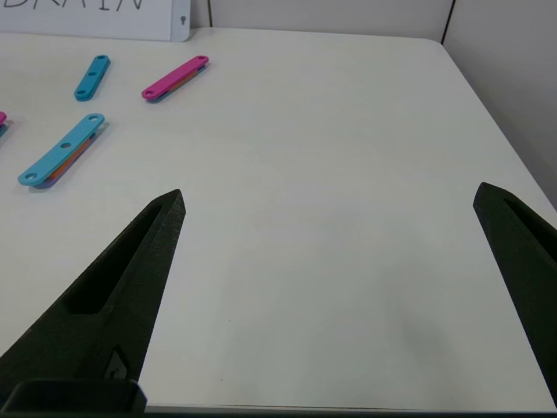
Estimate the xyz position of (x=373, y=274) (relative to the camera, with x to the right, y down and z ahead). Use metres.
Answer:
(0.070, 0.047, 0.271)

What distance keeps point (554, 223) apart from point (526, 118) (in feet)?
0.728

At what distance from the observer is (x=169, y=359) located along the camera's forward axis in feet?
0.748

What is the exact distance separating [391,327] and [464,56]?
50.7cm

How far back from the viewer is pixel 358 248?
28.8cm

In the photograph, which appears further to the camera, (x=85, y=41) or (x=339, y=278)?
(x=85, y=41)

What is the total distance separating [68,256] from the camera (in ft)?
0.938

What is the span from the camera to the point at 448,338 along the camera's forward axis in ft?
0.763

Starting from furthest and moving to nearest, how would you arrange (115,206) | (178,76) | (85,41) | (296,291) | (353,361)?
(85,41) → (178,76) → (115,206) → (296,291) → (353,361)

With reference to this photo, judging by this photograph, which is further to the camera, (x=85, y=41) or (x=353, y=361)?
(x=85, y=41)

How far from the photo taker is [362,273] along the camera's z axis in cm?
27.1

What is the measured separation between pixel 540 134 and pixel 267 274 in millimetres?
398

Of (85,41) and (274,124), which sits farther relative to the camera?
(85,41)

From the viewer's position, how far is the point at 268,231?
0.992 ft

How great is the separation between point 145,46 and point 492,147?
0.501 m

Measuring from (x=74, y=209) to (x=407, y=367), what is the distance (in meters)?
0.282

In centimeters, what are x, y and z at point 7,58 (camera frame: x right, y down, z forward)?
(-37.2, -20.6, 54.2)

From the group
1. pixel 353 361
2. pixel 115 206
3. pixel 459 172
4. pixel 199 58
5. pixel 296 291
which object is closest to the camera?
pixel 353 361

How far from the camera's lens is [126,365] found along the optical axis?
88 mm

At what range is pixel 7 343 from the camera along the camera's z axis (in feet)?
0.776

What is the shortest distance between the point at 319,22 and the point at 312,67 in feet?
0.499

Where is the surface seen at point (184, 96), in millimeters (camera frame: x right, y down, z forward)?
(-112, -136, 465)

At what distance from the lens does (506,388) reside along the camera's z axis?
0.210 metres
